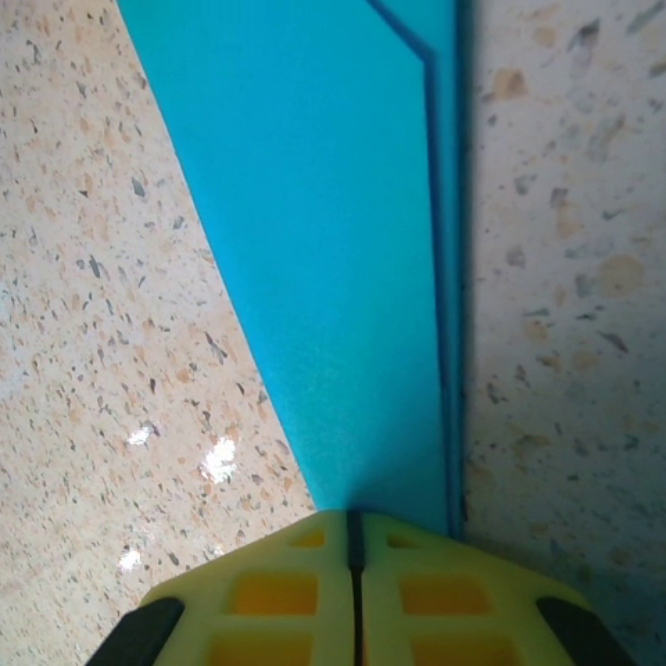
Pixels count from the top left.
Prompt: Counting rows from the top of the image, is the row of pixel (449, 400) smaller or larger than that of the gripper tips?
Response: Smaller.

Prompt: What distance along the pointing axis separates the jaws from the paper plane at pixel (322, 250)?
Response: Around 8 millimetres.

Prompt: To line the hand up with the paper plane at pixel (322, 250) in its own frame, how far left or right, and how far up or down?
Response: Left: 6 millimetres, then up: 49 millimetres.

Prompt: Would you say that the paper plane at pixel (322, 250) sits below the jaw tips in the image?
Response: No.

